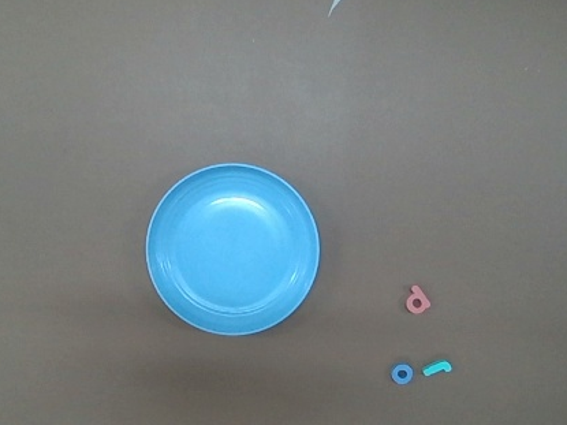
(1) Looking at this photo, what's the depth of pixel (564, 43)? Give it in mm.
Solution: 636 mm
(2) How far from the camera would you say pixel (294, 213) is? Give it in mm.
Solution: 615 mm
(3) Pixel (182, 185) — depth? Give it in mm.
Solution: 600 mm
